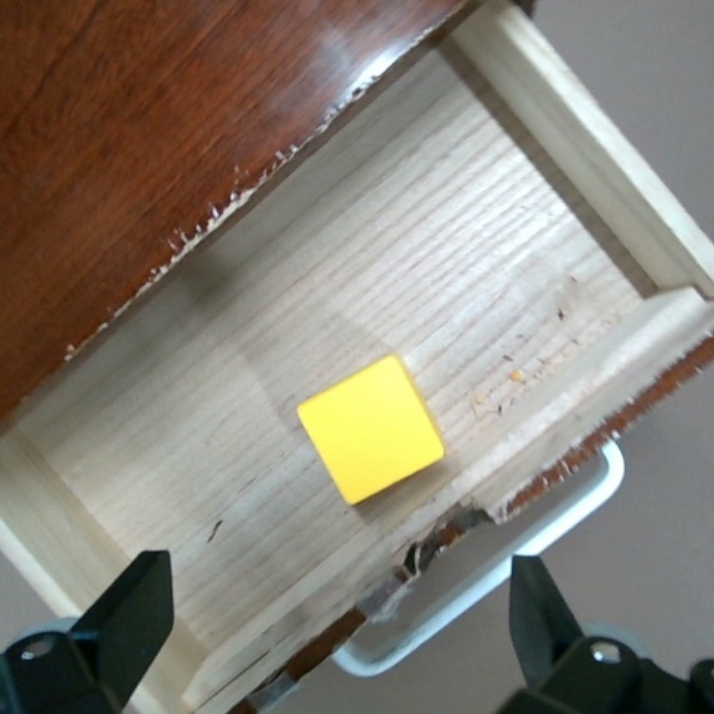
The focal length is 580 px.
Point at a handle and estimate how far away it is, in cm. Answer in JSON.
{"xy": [359, 661], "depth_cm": 26.7}
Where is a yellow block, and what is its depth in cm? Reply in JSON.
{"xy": [369, 424], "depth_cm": 24.6}
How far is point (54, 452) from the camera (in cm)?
30.6
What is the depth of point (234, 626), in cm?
30.5
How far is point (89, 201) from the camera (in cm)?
21.2
